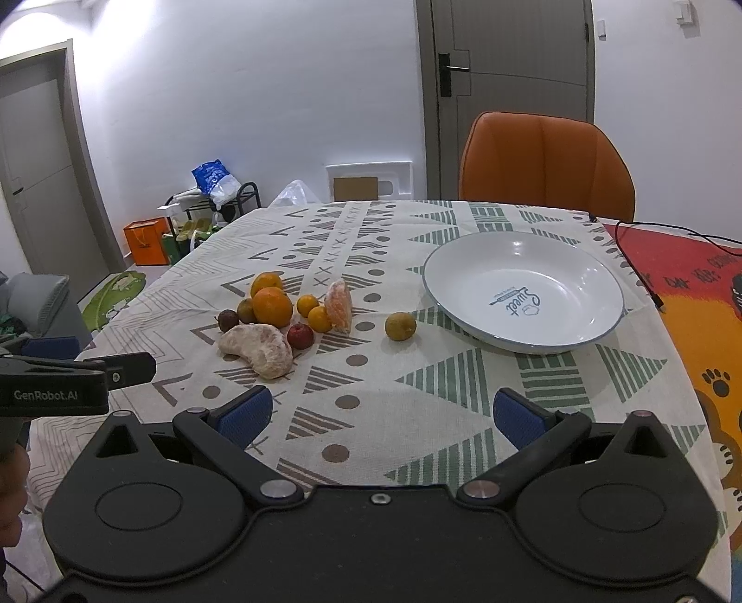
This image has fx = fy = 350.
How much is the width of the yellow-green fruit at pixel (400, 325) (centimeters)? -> about 2.8 centimeters
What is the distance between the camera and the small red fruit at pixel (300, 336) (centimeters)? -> about 31.0 centimeters
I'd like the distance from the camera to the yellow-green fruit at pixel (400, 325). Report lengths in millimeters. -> about 306 millimeters
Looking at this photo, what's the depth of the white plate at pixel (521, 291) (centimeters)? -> about 35.2 centimeters
